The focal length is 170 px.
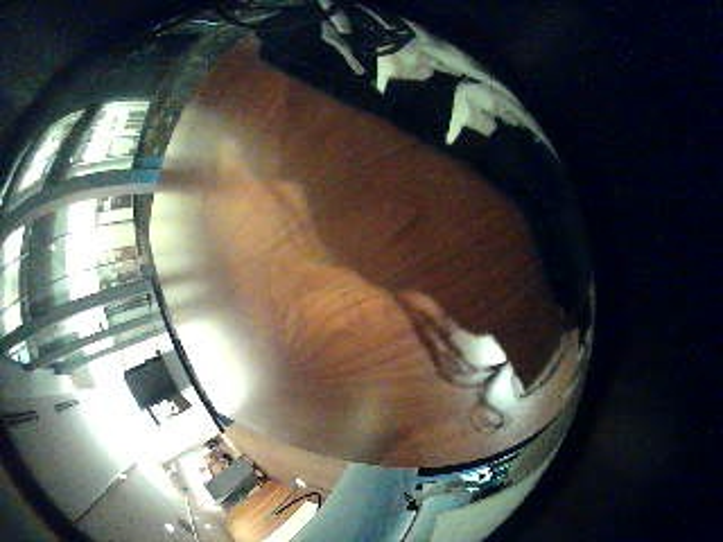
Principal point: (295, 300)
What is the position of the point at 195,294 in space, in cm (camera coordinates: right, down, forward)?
(-15.1, -0.9, 23.7)

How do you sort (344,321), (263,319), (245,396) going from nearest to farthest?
(344,321)
(263,319)
(245,396)

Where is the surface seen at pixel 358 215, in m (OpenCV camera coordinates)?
(0.032, -0.043, 0.076)

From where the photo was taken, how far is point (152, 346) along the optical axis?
3.510 m

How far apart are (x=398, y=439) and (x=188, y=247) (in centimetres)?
31.9

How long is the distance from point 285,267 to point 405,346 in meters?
0.088

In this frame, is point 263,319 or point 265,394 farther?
point 265,394

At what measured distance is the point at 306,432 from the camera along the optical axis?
0.158 meters

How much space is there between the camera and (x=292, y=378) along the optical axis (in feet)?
0.468

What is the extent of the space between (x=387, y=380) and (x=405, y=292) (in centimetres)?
5.5

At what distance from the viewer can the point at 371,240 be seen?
0.076 metres

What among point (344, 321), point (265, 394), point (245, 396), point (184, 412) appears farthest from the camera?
point (184, 412)

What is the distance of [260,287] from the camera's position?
13.5 cm

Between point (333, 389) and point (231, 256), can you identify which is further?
point (231, 256)

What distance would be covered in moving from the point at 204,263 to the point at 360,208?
183mm

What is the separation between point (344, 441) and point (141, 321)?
3.632 metres

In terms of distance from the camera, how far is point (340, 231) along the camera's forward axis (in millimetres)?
85

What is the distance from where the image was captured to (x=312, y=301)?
108 millimetres

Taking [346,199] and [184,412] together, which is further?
[184,412]

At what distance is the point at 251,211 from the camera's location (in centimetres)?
11.9

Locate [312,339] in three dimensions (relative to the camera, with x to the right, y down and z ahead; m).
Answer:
(0.013, 0.028, 0.116)

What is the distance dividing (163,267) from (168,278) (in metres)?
0.045

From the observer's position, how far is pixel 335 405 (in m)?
0.120
